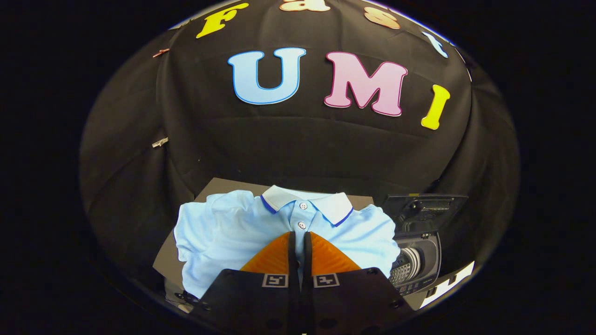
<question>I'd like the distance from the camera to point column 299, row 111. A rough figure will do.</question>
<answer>62 cm.</answer>
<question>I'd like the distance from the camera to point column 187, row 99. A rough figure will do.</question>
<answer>54 cm.</answer>
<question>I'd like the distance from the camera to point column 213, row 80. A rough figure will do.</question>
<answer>49 cm.</answer>
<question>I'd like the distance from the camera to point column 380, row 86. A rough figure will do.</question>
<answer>50 cm.</answer>
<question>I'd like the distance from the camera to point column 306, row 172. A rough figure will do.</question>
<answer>84 cm.</answer>
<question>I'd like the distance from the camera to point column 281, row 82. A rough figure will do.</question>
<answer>53 cm.</answer>
